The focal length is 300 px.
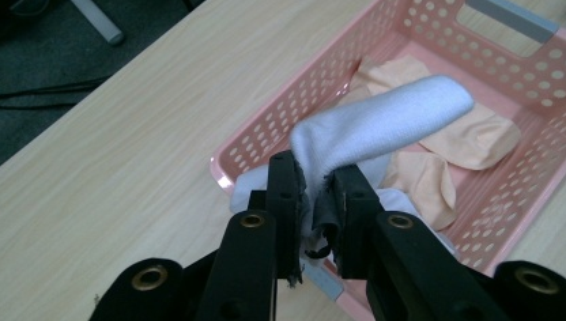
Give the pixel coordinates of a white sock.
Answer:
[376, 127]

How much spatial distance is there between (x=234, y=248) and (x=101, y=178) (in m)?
0.347

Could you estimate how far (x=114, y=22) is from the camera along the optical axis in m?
1.269

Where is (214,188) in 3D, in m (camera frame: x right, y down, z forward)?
(-0.076, 0.031, 0.327)

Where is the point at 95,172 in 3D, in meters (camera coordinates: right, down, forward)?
(-0.223, 0.014, 0.348)

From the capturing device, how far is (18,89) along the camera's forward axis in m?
1.197

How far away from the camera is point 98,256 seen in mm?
313

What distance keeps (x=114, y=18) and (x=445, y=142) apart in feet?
4.788

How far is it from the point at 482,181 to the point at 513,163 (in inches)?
1.33

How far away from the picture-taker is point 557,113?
297 millimetres

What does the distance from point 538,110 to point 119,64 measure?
52.52 inches

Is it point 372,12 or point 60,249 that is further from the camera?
point 60,249

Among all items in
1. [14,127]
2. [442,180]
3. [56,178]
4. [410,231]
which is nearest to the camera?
[410,231]

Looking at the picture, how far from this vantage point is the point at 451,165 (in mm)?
306

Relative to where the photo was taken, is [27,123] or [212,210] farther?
[27,123]

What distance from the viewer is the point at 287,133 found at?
1.065ft

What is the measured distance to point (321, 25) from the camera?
1.280ft

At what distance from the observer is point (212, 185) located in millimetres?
328
